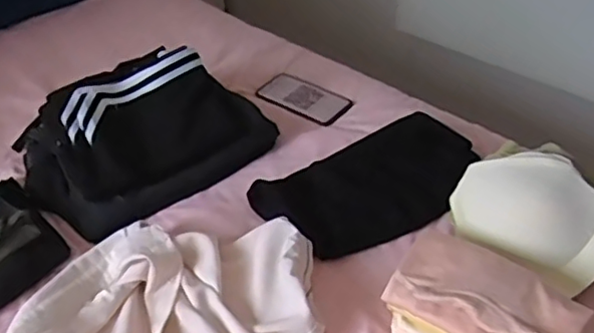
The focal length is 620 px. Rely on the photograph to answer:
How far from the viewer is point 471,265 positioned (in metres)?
0.672

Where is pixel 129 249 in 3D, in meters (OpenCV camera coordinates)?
(-0.198, 0.098, 0.741)

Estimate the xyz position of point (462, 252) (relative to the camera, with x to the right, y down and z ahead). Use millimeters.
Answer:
(183, 95, 692)

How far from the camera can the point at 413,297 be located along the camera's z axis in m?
0.664

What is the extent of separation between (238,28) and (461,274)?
2.577 feet

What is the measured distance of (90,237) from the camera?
2.729 feet

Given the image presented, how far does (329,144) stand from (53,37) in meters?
0.698

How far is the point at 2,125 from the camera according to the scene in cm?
105.1

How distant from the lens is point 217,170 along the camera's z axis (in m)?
0.903

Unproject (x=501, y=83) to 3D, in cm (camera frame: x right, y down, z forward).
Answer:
(47.8, -19.4, 146.1)

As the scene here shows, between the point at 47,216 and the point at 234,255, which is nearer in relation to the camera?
the point at 234,255

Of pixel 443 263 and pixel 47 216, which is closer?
pixel 443 263

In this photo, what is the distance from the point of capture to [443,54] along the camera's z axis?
5.048 ft

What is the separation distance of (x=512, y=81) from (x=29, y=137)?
103.1cm

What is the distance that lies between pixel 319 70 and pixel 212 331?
1.929ft

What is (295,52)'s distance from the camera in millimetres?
1185

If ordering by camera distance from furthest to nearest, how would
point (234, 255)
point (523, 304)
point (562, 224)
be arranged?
point (234, 255) > point (562, 224) > point (523, 304)

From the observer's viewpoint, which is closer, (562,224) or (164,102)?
(562,224)

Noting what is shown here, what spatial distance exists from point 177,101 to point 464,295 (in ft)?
1.609

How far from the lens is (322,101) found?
105.6cm

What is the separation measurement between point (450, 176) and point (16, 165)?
0.628 m

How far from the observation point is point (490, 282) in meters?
0.643

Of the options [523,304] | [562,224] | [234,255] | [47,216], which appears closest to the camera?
[523,304]
